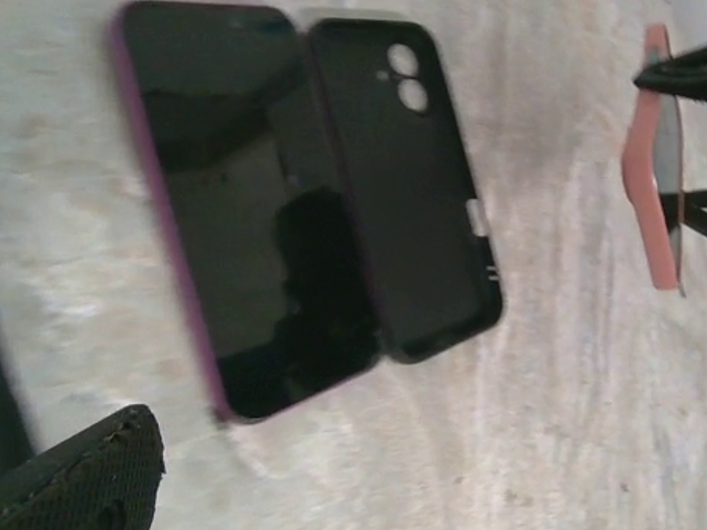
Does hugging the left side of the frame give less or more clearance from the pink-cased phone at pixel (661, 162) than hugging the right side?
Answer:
more
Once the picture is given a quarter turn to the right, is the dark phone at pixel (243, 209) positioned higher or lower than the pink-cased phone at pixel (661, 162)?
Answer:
higher
